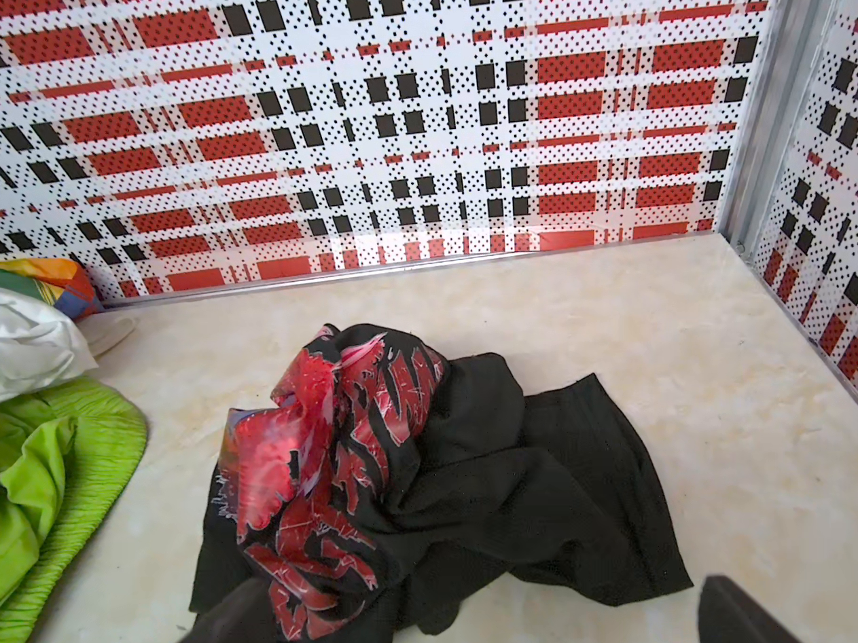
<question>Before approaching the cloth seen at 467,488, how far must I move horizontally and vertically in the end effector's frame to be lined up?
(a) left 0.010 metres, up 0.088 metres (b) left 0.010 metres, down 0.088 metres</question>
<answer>(b)</answer>
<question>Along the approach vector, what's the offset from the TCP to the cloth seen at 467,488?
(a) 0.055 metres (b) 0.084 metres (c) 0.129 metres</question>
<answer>(c)</answer>
